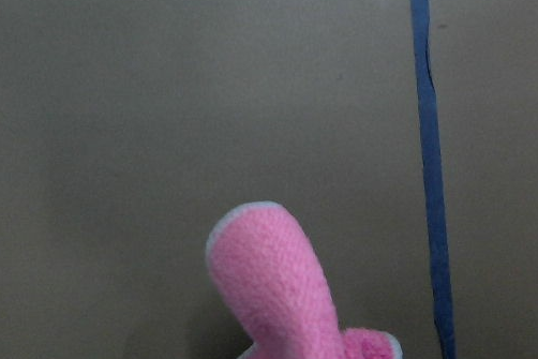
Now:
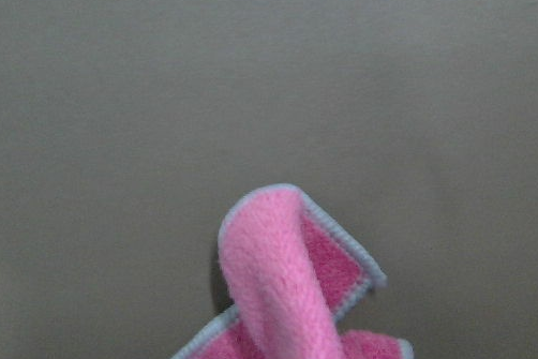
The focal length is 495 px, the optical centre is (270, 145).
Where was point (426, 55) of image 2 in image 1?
[264, 97]
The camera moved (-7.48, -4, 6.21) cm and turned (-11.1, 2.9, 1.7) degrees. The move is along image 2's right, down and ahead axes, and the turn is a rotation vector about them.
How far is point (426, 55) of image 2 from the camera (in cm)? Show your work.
In image 1: (264, 97)
Lens distortion: small
Corrected for the turn = (264, 97) rotated by (11.1, -2.9, -1.7) degrees = (235, -3)
Parallax in x = 235 - 426 = -191 px
Pixels from centre = 235 - 270 = -35 px
Depth = (focal length · move right - pixels from centre · move ahead) / parallax = (495 · (-7.48) - (-35) · 6.21) / (-191) = (-3702.6 - (-217.35)) / (-191) = -3485.25 / (-191) = 18.2 cm
